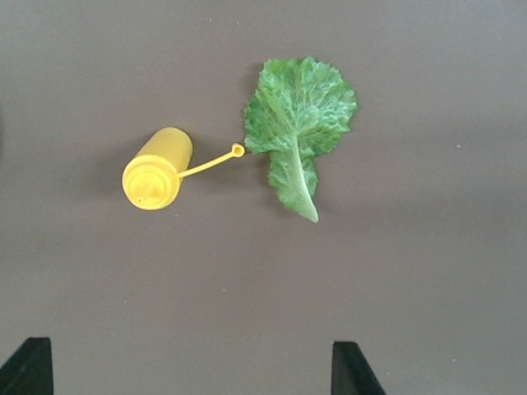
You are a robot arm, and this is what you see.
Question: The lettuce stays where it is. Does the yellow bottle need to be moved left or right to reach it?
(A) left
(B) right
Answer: B

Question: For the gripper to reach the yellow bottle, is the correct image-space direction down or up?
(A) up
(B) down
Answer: A

